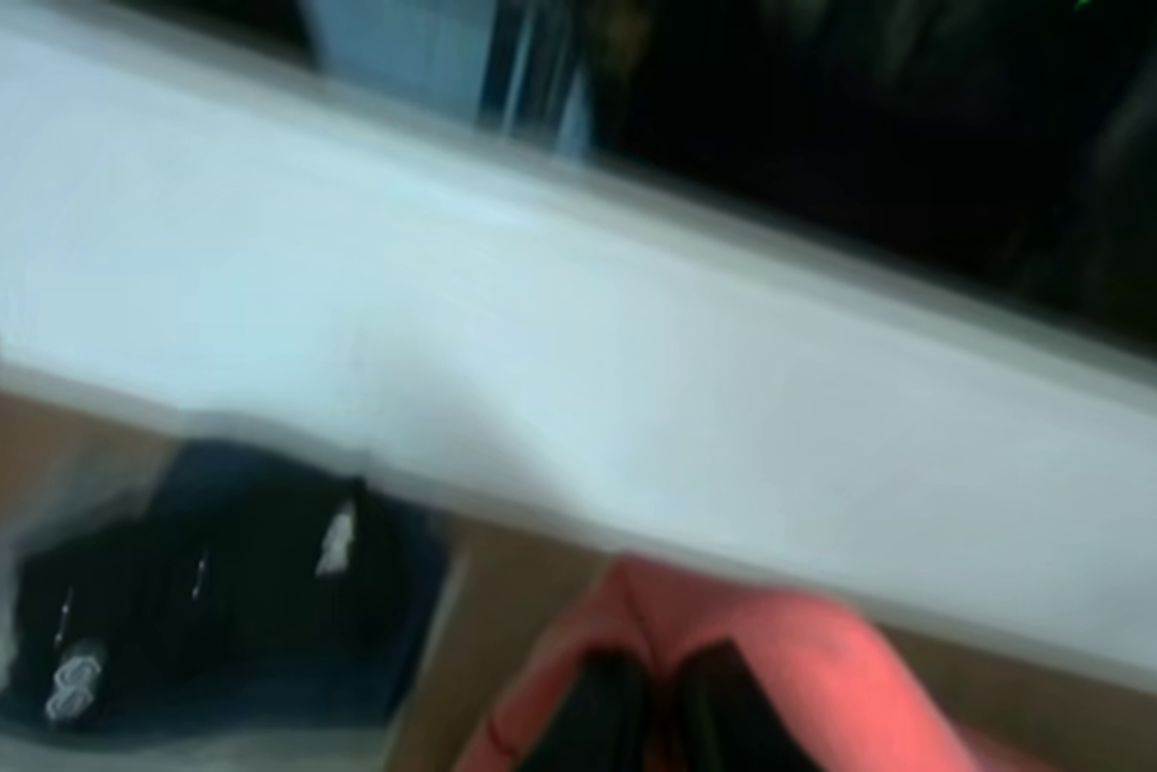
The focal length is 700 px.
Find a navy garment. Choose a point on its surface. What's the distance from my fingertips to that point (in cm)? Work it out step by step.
Where the fingertips would meet: pixel (657, 633), depth: about 9.5 cm
Navy garment: pixel (232, 635), depth: about 53.5 cm
Forward = object depth - fingertip depth = 53.5 - 9.5 = 44.0 cm
Right of the fingertips: about -33.4 cm
Down from the fingertips: about 15.9 cm
Straight-line distance = sqrt(forward^2 + right^2 + down^2) = sqrt(44.0^2 + (-33.4)^2 + 15.9^2) = 57.5 cm
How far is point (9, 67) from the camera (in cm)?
52.6
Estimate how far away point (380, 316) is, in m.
0.61
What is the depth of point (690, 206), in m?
0.57
